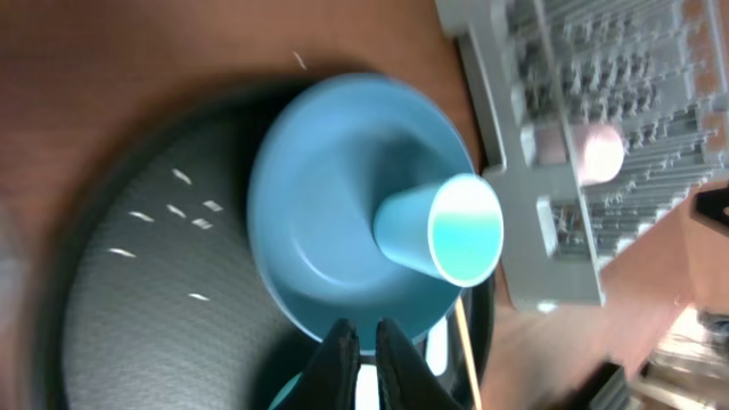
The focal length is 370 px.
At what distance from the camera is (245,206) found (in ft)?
0.881

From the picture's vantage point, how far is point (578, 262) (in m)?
0.349

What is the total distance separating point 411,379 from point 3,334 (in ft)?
0.809

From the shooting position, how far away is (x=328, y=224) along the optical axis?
0.301 meters

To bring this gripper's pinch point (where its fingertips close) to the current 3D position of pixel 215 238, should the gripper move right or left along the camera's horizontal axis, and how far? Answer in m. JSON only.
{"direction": "left", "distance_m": 0.104}

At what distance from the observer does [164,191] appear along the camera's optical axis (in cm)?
24.0

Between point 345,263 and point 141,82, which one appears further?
point 345,263

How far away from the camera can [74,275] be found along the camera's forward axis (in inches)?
8.19

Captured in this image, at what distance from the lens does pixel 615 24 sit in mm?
553

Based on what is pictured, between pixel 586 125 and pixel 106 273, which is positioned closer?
pixel 106 273

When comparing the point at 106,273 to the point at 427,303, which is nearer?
the point at 106,273

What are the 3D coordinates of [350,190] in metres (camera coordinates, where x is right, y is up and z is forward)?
(-0.014, 0.013, 0.313)

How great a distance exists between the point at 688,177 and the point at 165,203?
71.6cm

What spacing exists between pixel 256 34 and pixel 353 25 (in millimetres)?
92

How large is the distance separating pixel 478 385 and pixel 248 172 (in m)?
0.296

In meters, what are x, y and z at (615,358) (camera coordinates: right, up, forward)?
(0.373, -0.229, 0.550)

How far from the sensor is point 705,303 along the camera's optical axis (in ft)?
2.350

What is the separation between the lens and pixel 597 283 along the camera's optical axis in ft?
1.116

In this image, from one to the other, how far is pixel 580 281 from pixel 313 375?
0.362 meters

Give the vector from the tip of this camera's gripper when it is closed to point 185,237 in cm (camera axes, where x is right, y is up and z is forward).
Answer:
(-12.0, 1.2, 15.0)

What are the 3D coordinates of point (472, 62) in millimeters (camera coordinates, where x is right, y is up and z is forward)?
(109, 149, 382)

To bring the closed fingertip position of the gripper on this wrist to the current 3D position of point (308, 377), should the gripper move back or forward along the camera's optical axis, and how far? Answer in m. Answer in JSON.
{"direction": "back", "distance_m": 0.032}

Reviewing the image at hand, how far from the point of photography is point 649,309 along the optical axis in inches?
24.36

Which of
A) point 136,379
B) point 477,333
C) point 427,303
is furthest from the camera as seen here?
point 477,333

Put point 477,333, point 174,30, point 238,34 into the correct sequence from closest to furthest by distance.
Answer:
point 174,30, point 238,34, point 477,333

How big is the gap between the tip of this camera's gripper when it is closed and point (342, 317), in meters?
0.202

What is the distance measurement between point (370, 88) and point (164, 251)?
18.4 cm
